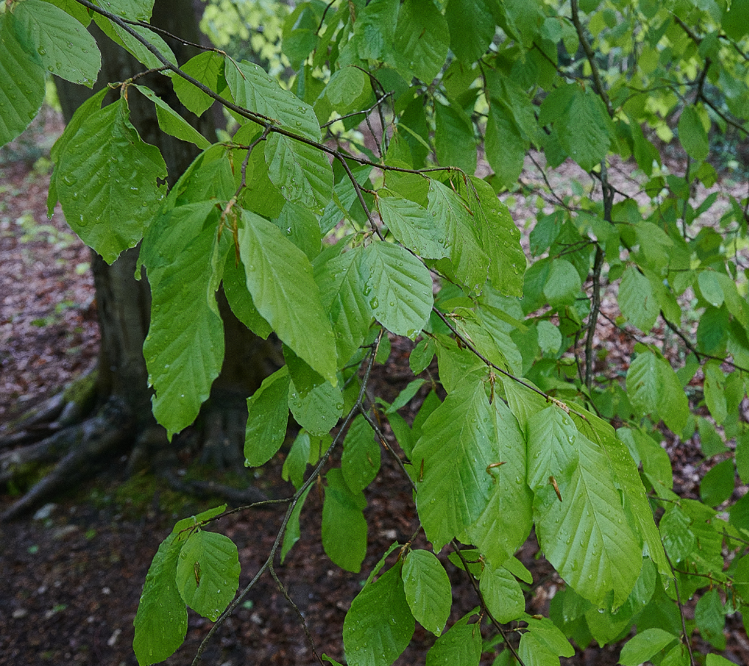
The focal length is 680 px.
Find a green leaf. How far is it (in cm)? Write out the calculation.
Pixel: (183, 316)
Edge pixels: (178, 431), (183, 206)
Size in the image = sqrt((183 - 178)**2 + (431 - 206)**2) = 225 px
Actual size ~ 9.0 cm
Distance = focal length * actual size / size in the image = 680 * 9.0 / 225 = 27.2 cm
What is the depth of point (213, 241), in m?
0.27
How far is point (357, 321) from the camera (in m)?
0.30
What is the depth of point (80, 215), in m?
0.31
